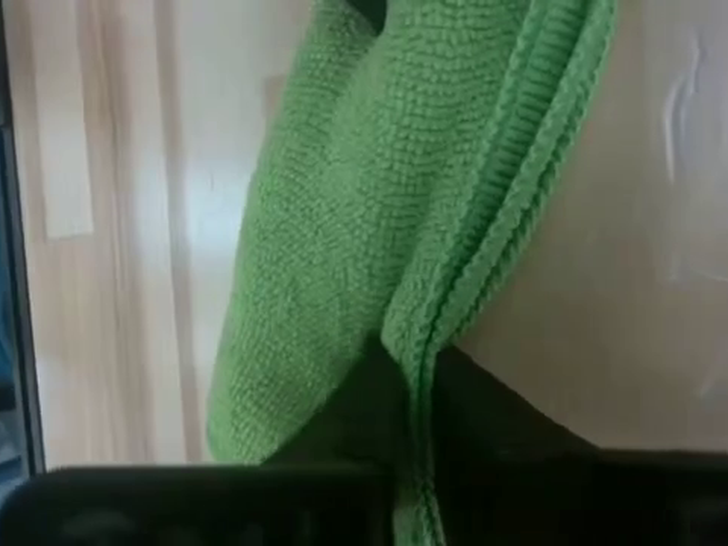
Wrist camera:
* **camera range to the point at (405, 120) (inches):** 4
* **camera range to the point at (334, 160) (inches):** 4
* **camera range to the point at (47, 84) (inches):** 8
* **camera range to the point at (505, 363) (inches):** 4
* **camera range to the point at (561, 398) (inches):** 4
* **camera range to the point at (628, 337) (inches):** 4
